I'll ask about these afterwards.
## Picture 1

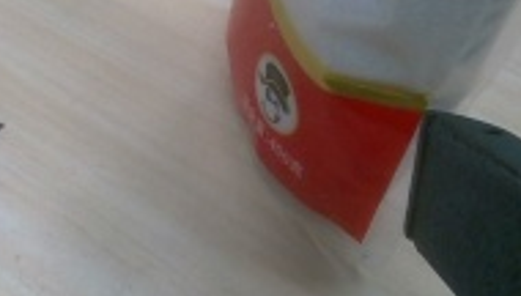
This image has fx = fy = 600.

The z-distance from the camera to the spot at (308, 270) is 0.178m.
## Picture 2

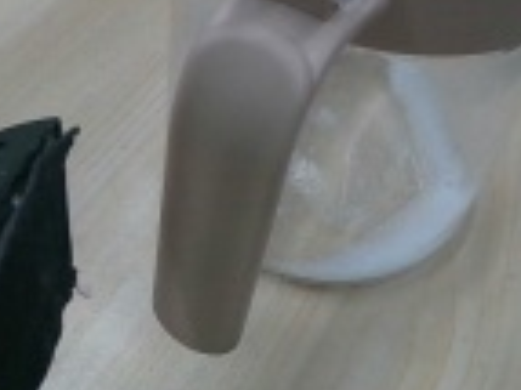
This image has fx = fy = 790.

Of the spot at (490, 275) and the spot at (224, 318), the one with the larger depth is the spot at (490, 275).
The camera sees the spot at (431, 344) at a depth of 0.182m.
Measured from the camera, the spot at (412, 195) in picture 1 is 0.119m away.
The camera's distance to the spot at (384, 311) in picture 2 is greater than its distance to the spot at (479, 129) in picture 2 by 0.025m.
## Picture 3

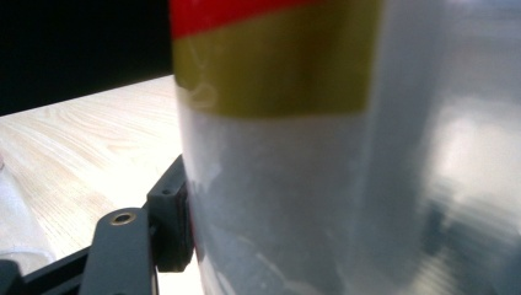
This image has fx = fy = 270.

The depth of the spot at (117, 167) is 0.292m.
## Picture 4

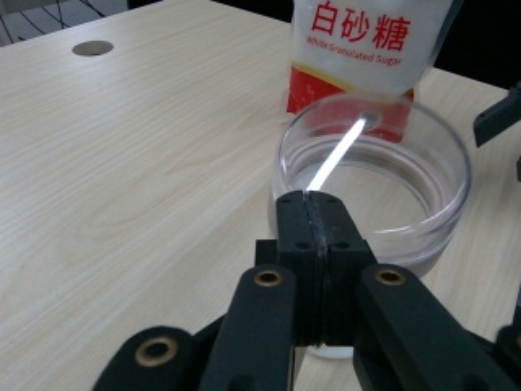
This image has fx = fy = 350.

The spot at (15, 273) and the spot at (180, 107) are 0.206m apart.
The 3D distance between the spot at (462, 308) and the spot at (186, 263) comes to 0.177m.
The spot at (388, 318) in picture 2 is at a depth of 0.185m.
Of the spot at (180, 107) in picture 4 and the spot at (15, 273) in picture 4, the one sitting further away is the spot at (180, 107) in picture 4.
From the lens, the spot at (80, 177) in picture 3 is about 0.277m away.
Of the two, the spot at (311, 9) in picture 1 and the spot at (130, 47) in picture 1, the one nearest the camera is the spot at (311, 9) in picture 1.
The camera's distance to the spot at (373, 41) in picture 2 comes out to 0.119m.
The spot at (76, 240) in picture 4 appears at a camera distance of 0.243m.
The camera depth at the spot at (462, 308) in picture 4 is 0.211m.
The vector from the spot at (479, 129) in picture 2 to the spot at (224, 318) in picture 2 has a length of 0.065m.
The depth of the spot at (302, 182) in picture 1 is 0.174m.
